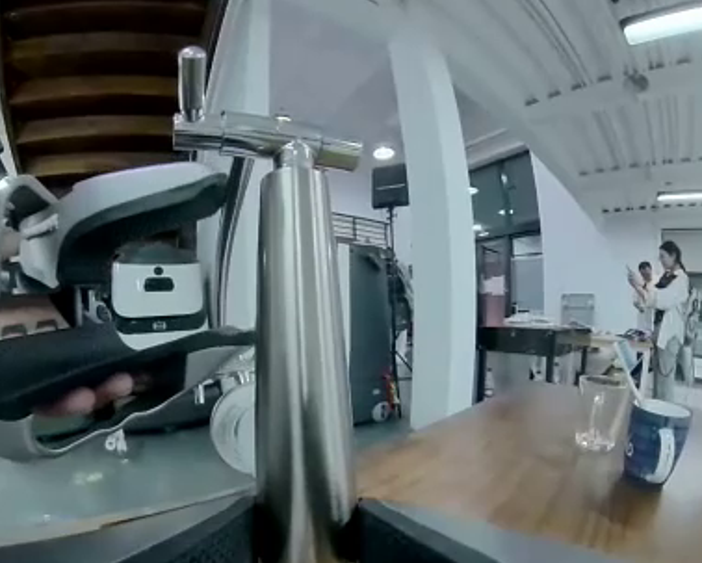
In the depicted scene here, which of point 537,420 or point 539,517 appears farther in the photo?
point 537,420

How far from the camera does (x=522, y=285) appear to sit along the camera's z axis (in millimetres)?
6009

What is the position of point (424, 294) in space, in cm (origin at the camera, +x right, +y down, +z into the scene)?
(36.2, 5.7, 140.0)

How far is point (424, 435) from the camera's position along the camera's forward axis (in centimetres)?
38.8

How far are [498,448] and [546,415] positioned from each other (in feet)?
0.663

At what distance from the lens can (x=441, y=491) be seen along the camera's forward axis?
24.2 centimetres

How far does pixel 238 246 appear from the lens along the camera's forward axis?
104.3 cm

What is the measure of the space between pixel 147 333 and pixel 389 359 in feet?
4.458

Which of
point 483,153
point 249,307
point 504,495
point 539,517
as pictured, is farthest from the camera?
point 483,153

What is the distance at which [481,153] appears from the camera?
6.064 metres

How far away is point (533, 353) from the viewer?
1409mm

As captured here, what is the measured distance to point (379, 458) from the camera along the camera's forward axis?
31.8cm

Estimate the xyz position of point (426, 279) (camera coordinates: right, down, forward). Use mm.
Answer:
(369, -16, 1400)

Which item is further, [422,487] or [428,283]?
[428,283]

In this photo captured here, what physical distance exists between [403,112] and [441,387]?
4.772ft

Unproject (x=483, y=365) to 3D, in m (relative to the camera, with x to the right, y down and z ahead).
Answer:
(0.874, 0.502, 1.710)

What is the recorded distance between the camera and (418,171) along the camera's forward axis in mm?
1458

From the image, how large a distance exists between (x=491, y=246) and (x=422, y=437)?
7.022m

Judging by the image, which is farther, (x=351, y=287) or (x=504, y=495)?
(x=351, y=287)

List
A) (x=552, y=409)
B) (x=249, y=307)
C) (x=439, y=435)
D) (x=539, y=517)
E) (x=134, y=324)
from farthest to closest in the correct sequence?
(x=134, y=324), (x=249, y=307), (x=552, y=409), (x=439, y=435), (x=539, y=517)

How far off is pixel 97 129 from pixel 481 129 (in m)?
6.402

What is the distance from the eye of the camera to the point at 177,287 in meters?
1.387

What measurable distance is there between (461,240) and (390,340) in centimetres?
65.9
